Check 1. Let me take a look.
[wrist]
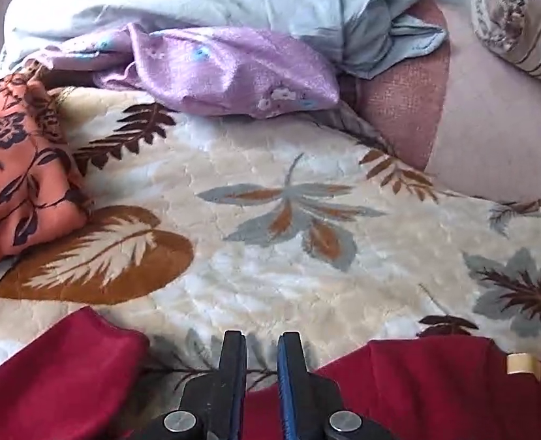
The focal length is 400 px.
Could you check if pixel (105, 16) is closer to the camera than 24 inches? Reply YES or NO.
YES
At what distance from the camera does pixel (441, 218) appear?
About 17.2 inches
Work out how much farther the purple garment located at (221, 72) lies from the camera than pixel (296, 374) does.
About 11.9 inches
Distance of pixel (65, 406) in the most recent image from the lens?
About 8.1 inches
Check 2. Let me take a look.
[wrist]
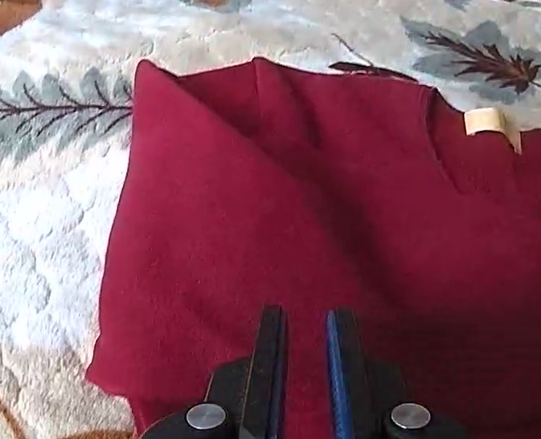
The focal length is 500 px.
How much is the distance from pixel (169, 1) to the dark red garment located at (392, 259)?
About 9.5 inches
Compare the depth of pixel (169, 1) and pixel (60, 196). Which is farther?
Pixel (169, 1)
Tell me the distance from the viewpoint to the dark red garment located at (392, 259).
About 8.4 inches
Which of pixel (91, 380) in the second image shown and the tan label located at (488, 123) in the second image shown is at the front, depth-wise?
Pixel (91, 380) in the second image shown
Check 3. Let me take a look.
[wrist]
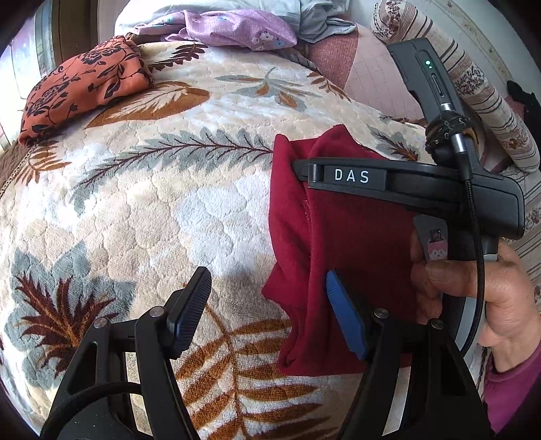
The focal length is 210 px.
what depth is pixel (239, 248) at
About 6.1 inches
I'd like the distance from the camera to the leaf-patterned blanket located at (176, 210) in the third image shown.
About 6.1 inches
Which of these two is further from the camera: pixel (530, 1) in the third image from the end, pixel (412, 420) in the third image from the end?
Pixel (530, 1) in the third image from the end
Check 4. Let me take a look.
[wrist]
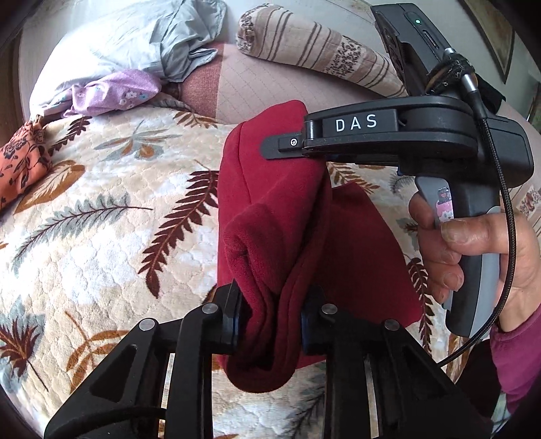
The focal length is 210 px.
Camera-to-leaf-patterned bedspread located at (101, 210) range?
About 8.6 inches
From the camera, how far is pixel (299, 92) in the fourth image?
About 19.4 inches
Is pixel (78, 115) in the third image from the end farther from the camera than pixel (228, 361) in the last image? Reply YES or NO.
YES
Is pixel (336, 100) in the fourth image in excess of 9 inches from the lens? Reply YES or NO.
YES
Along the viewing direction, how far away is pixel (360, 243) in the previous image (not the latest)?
About 5.9 inches
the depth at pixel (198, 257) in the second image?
About 6.7 inches
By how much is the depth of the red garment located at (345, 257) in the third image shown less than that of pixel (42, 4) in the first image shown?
12.6 inches
